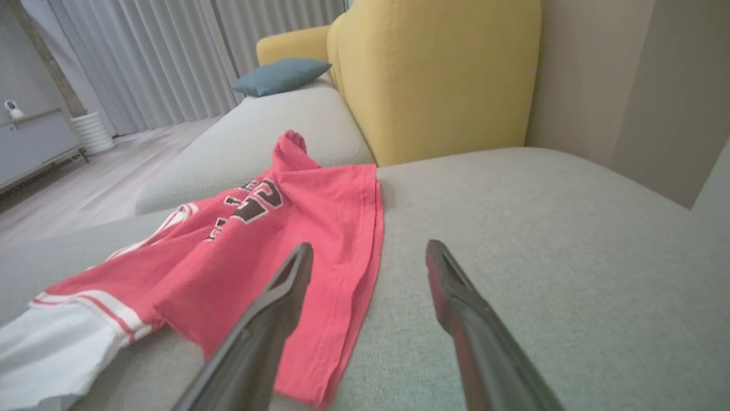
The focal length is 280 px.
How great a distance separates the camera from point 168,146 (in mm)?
2445

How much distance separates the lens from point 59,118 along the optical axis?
7.301ft

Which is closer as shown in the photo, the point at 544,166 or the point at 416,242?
the point at 416,242

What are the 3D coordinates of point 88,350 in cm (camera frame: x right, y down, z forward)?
(-20.4, 9.0, 19.8)

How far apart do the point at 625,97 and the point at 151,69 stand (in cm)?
412.1

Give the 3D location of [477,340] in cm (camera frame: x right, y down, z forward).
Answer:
(2.8, 2.8, 7.1)

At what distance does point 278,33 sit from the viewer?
308.8cm

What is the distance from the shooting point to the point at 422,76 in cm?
48.9

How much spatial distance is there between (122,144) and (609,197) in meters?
3.939

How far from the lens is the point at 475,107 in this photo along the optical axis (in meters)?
0.527

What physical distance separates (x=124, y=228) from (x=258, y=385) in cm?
47.1

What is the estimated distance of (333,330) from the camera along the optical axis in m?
0.196

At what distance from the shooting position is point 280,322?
0.078 m

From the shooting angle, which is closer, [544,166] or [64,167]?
[544,166]

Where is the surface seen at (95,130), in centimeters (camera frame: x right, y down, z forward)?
(-261.2, -94.9, 261.6)

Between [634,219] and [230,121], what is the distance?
1.112 m

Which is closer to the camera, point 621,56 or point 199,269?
point 199,269

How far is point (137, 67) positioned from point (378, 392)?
4223mm

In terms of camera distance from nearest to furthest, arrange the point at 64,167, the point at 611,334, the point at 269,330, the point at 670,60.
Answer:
the point at 269,330, the point at 611,334, the point at 670,60, the point at 64,167

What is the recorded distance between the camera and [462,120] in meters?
0.539

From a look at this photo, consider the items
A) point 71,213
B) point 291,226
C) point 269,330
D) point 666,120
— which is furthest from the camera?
point 71,213

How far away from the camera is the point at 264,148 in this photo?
2.206 feet

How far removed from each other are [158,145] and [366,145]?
2.715 m
